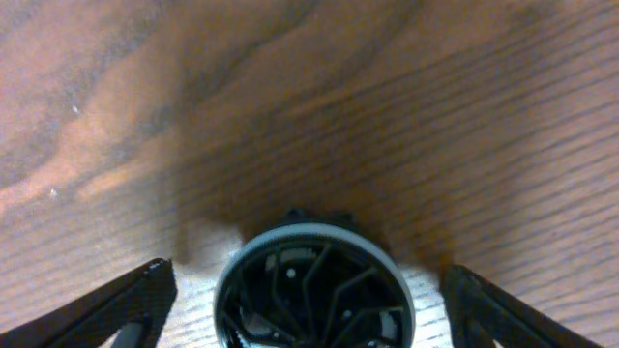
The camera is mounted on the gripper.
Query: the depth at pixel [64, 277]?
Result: Maybe 112 millimetres.
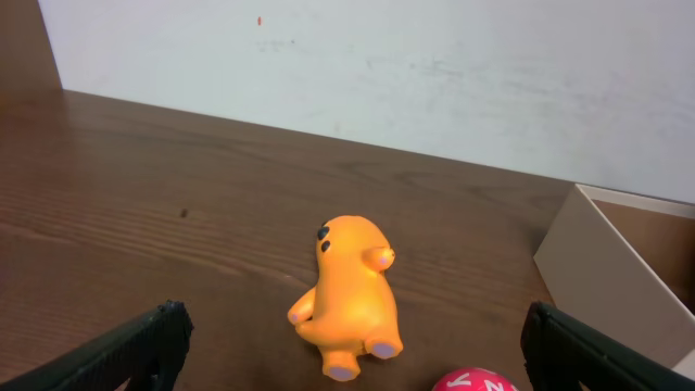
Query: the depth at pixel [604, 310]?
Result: Maybe 281 millimetres.
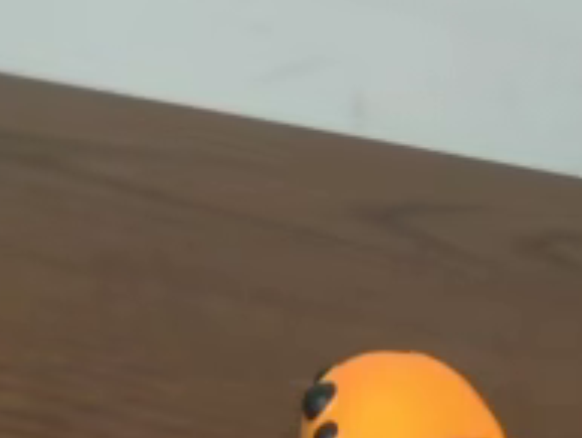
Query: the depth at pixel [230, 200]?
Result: Maybe 528 millimetres.
